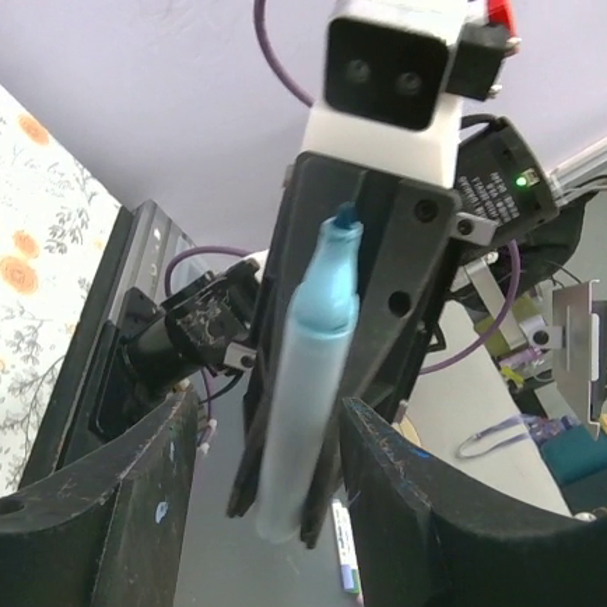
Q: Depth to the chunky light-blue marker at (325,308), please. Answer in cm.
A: 11.5
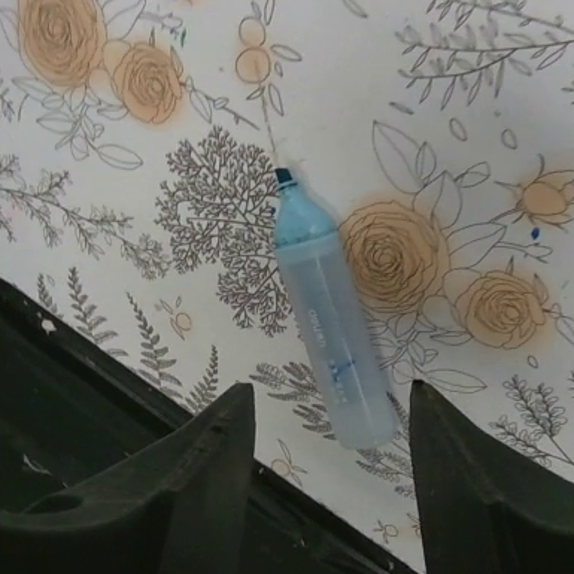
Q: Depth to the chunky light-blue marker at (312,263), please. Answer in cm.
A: 19.4
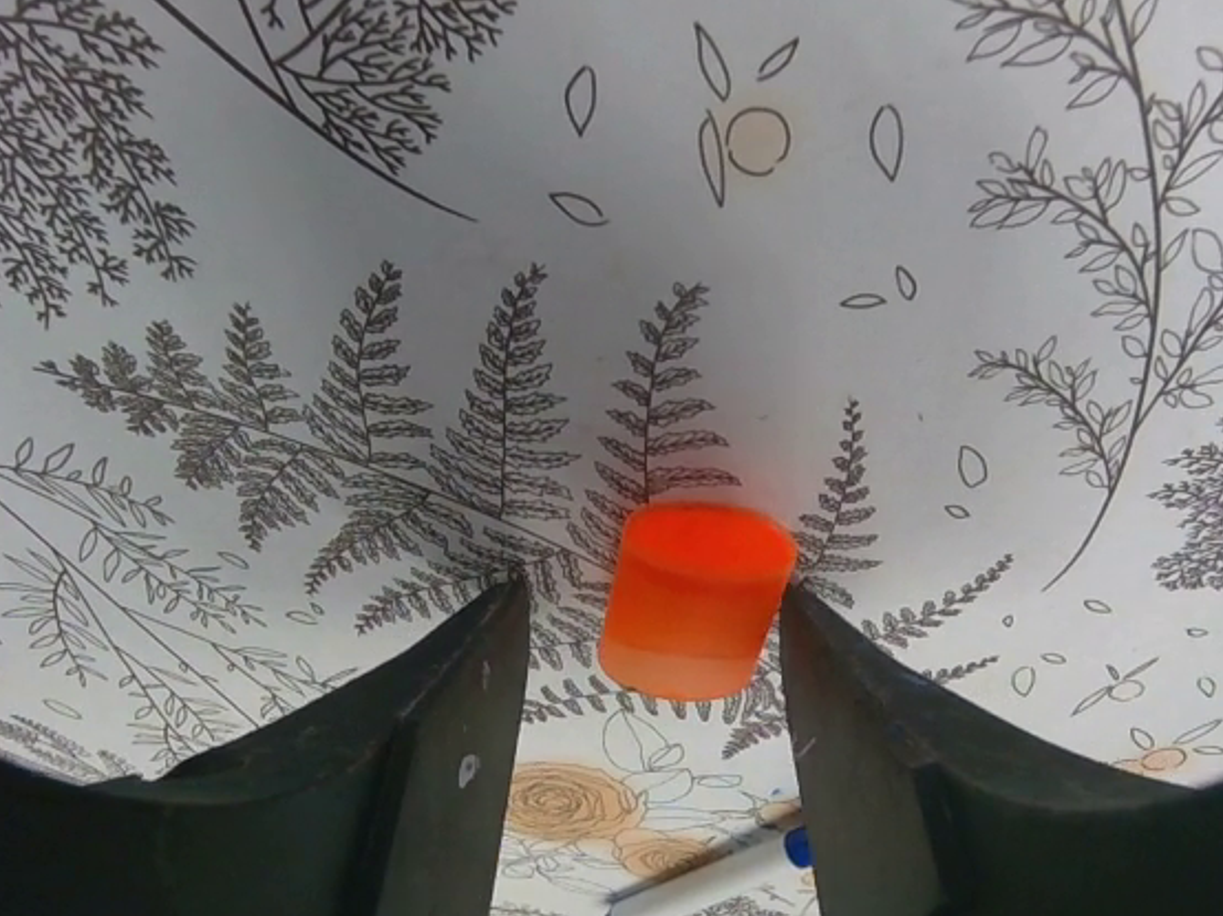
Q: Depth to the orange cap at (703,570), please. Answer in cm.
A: 12.8
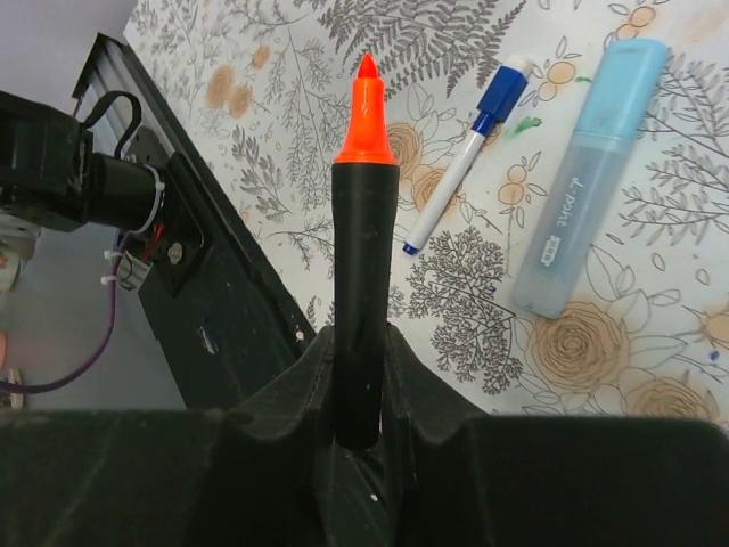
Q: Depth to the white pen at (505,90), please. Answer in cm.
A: 21.5
